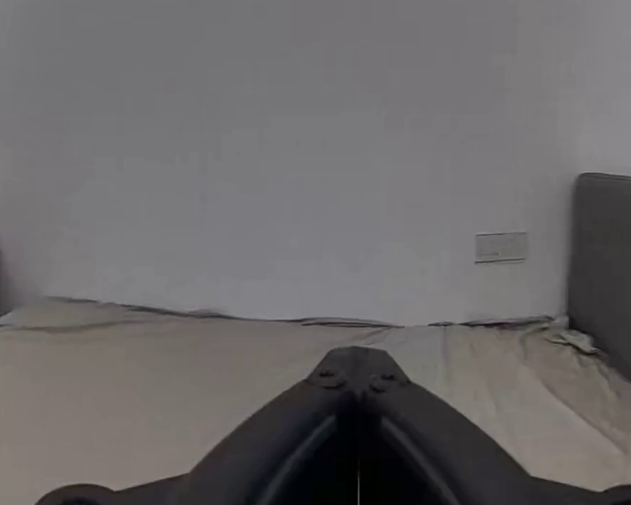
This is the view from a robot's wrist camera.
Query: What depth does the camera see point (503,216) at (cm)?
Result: 116.5 cm
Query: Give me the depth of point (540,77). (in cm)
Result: 103.0 cm
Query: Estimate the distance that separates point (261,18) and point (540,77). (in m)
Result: 0.895 m
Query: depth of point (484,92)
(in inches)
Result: 42.2 in
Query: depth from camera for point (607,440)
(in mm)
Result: 632 mm
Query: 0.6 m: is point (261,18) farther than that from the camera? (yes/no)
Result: yes
